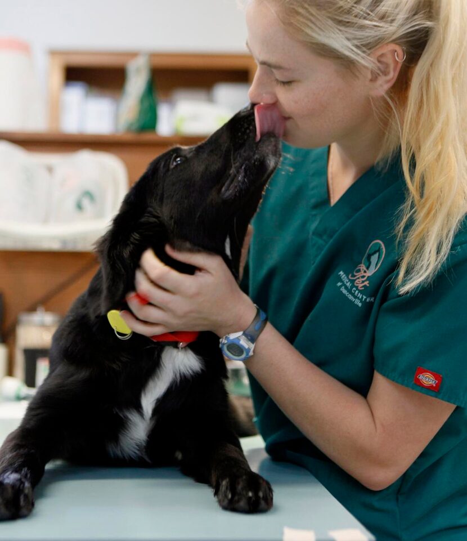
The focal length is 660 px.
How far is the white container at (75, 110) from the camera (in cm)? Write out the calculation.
Opposite edges: (75, 81), (70, 133)
Actual size ≈ 26.5 cm
Apparent size = √((75 − 70)² + (133 − 81)²) = 52 px
Depth = focal length × actual size ÷ apparent size = 660 × 26.5 ÷ 52 = 336.3 cm
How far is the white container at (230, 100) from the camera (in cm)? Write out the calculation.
Opposite edges: (211, 98), (248, 98)
Actual size ≈ 18.0 cm
Apparent size = 248 − 211 = 37 px
Depth = focal length × actual size ÷ apparent size = 660 × 18.0 ÷ 37 = 321.1 cm
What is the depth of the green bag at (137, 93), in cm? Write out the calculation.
Opposite edges: (137, 55), (137, 132)
Actual size ≈ 32.4 cm
Apparent size = 132 − 55 = 77 px
Depth = focal length × actual size ÷ apparent size = 660 × 32.4 ÷ 77 = 277.7 cm
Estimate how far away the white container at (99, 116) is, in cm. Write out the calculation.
Opposite edges: (99, 94), (99, 134)
Actual size ≈ 20.0 cm
Apparent size = 134 − 94 = 40 px
Depth = focal length × actual size ÷ apparent size = 660 × 20.0 ÷ 40 = 330.0 cm
